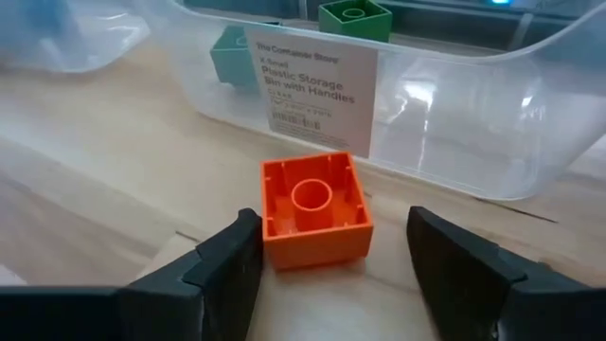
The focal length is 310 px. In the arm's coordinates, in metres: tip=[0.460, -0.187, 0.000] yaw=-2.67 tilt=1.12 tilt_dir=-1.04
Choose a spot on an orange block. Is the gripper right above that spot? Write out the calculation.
Orange block: at (315, 210)
Where the gripper would land: (336, 224)
Error right in the picture ~ -0.006 m
Error up in the picture ~ -0.005 m (as if seen from straight overhead; perspective puts the point's pixel above the landing spot)
Picture right, in the arm's axes = (cos(yaw), sin(yaw)) = (cos(-2.67), sin(-2.67)) = (-0.891, -0.454)
Picture up, in the arm's axes = (-sin(yaw), cos(yaw)) = (0.454, -0.891)
Move = error right * picture right + error up * picture up = -0.006 * (-0.891, -0.454) + (-0.005) * (0.454, -0.891) = (0.003, 0.007) m
Target = tip + move = (0.460, -0.187) + (0.003, 0.007) = (0.463, -0.180) m
Length of the move = sqrt(0.003**2 + 0.007**2) = 0.008 m
Lined up (within 0.02 m)? 0.008 < 0.02, so yes
